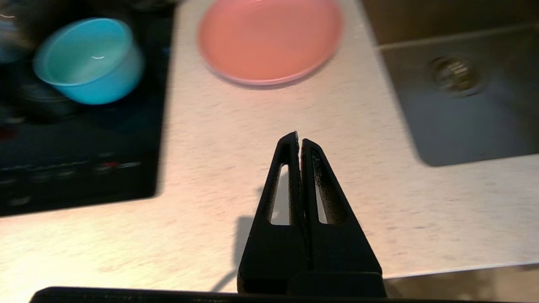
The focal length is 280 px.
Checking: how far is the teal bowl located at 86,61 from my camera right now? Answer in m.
0.384 m

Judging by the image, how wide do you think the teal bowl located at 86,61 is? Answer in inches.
4.5 in

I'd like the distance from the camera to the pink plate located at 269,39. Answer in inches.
15.9 in

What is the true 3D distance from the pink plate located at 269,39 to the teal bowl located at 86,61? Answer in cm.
26.2 cm

